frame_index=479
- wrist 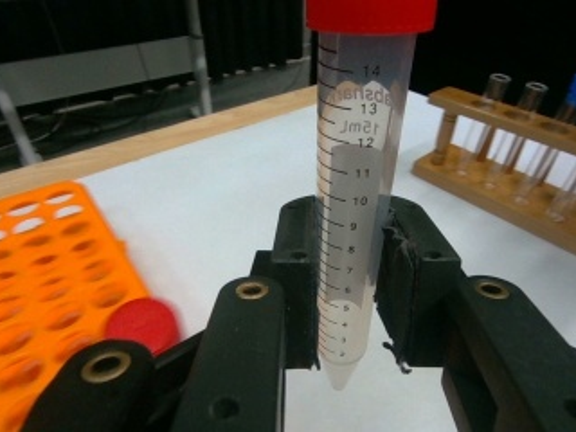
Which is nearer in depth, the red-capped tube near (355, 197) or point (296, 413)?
The red-capped tube near (355, 197)
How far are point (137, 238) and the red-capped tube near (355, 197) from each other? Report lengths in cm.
28.2 cm
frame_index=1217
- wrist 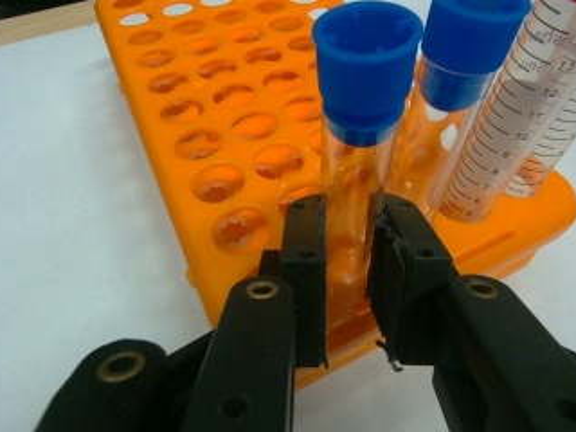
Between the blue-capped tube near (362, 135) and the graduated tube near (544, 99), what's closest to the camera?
The blue-capped tube
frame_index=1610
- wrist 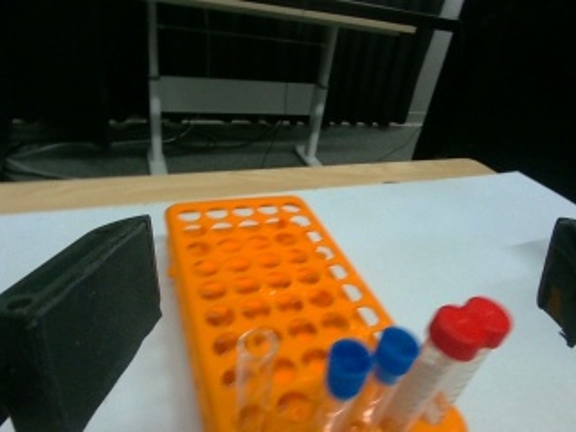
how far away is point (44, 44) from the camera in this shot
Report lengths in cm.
148.8 cm
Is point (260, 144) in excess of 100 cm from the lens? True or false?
True
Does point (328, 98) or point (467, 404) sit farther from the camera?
Point (328, 98)
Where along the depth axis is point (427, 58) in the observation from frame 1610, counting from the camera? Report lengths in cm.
249.1 cm
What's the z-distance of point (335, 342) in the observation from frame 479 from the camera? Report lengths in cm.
10.3 cm
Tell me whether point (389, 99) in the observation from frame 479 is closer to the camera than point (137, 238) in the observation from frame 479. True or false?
True
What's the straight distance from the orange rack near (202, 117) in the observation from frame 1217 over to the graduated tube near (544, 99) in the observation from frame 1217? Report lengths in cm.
12.0 cm
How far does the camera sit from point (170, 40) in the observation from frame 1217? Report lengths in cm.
19.9 cm
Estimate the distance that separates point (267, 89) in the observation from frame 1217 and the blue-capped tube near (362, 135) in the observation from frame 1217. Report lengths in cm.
12.1 cm
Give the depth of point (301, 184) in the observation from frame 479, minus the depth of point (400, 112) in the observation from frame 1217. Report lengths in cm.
32.8 cm
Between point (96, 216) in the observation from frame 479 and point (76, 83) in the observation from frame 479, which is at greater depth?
Point (76, 83) in the observation from frame 479
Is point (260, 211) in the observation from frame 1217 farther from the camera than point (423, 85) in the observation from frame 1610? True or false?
False
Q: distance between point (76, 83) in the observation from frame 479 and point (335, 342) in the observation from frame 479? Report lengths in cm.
176.2 cm
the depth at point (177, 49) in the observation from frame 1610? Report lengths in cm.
179.5 cm
